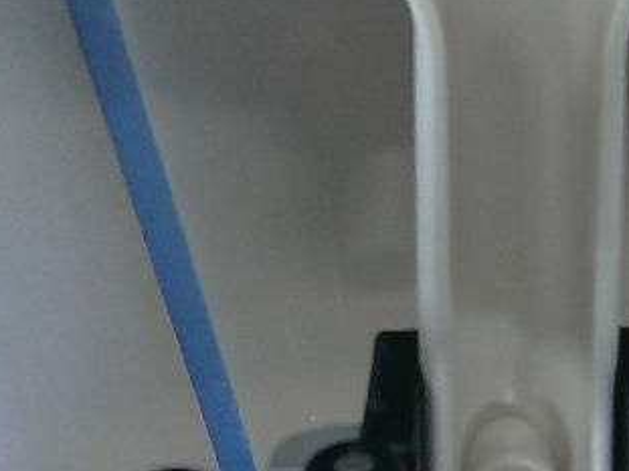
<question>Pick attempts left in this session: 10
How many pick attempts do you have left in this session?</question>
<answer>I have 10 pick attempts left in this session.</answer>
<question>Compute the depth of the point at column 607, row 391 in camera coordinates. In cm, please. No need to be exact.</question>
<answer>14</answer>
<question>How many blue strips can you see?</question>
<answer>I can see one blue strip.</answer>
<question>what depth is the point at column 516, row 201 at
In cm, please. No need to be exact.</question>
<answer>15</answer>
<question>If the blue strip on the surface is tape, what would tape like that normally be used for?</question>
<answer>Tape like that is normally used for marking out lines or areas, or for masking surfaces.</answer>
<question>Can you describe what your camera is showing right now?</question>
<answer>I see a plain greyish surface with a blue strip running down it at a slant, a blurry pale piece with raised edges close to the camera on the right, and some dark parts along the bottom.</answer>
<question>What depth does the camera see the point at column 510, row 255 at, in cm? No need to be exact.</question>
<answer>15</answer>
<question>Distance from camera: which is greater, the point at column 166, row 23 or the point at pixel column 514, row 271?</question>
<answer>point at column 166, row 23</answer>
